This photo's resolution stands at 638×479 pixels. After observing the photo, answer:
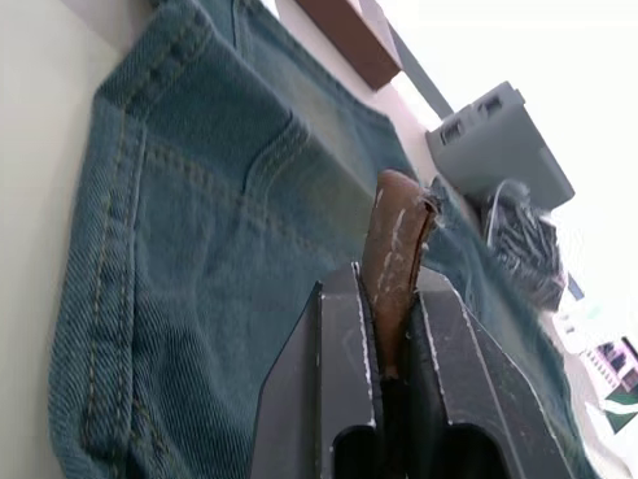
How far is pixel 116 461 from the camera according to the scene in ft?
0.38

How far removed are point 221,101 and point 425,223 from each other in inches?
6.14

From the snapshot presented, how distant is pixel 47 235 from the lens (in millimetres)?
139

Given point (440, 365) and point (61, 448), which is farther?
point (61, 448)

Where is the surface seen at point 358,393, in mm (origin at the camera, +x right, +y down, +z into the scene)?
(5, 18, 60)

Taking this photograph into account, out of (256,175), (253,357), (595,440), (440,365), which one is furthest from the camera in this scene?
(595,440)

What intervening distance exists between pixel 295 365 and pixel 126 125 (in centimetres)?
14.3

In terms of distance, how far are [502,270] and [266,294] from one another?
14.81 inches

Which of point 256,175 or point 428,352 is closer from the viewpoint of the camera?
point 428,352

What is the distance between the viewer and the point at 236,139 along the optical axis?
21.7 centimetres

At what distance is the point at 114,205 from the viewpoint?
0.16 metres

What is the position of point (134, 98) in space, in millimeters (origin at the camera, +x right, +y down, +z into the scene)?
(-67, -51, 189)

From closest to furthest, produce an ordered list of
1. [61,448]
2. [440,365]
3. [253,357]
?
1. [440,365]
2. [61,448]
3. [253,357]

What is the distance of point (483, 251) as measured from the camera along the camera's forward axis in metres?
0.49

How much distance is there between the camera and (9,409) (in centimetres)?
10.9

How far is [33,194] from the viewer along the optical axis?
143 mm

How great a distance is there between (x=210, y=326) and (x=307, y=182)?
0.348ft

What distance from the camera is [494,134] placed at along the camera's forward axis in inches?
21.73

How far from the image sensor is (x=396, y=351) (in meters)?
0.07

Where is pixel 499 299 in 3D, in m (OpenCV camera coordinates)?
(0.174, 0.057, 0.485)

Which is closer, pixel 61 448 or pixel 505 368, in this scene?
pixel 505 368

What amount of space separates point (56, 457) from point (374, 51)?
0.44 metres

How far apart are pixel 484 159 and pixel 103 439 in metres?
0.53
